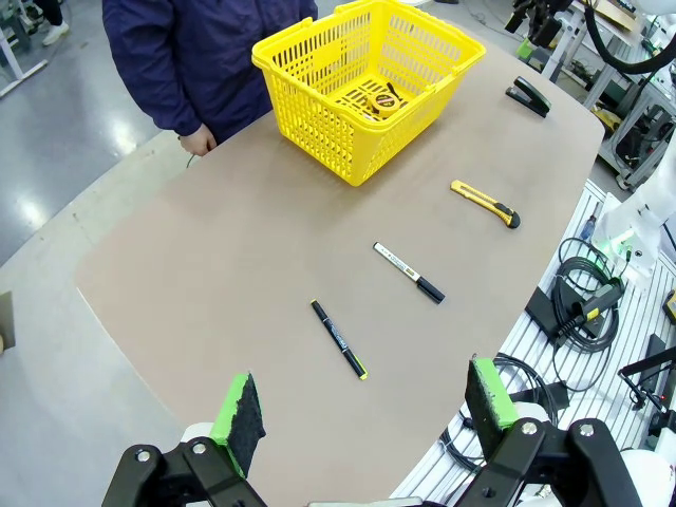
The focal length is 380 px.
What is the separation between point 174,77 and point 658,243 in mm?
1260

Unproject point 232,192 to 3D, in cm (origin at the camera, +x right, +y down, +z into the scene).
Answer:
(-17.5, -10.8, 62.4)

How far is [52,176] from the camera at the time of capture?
166.9 centimetres

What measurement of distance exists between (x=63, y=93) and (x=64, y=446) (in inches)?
87.23

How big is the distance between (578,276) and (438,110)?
1.712ft

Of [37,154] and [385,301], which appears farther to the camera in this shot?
[37,154]

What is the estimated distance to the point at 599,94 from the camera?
5.538 feet

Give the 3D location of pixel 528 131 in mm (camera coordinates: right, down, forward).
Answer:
(447, -292, 780)

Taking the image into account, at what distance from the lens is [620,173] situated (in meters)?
1.94

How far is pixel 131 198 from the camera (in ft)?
5.30

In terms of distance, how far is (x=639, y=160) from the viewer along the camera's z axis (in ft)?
6.11

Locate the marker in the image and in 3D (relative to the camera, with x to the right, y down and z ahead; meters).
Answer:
[339, 338], at (0.004, 0.114, 0.527)

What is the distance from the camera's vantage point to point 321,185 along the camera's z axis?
0.65 m

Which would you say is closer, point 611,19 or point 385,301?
point 385,301

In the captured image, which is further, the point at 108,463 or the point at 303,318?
the point at 108,463

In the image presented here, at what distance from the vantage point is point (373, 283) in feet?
1.89

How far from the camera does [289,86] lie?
20.15 inches

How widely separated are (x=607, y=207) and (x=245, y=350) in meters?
1.02
